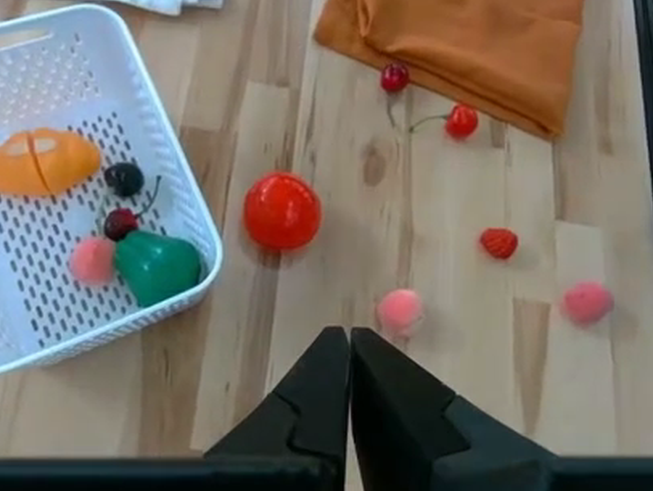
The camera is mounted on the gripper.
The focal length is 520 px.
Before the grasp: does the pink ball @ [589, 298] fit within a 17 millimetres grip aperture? No
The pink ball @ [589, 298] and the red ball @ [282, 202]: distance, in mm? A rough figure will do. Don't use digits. Two hundred forty-three millimetres
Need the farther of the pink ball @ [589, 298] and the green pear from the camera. The pink ball
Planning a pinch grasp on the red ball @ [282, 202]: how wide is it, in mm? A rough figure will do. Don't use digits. Fifty-three millimetres
